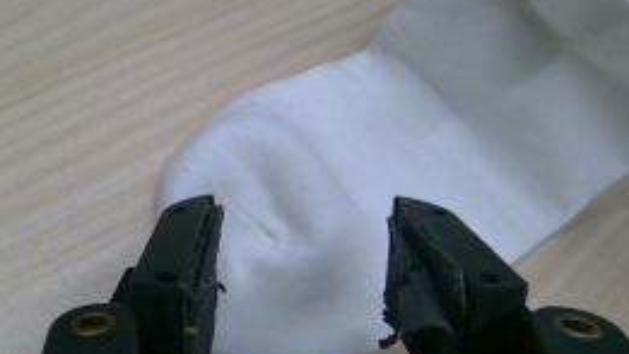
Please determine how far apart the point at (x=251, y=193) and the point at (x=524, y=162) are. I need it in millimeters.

Looks like 78 millimeters.

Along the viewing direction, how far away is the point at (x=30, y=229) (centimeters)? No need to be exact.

Estimated at 12 centimeters.

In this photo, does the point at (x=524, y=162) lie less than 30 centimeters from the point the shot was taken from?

yes

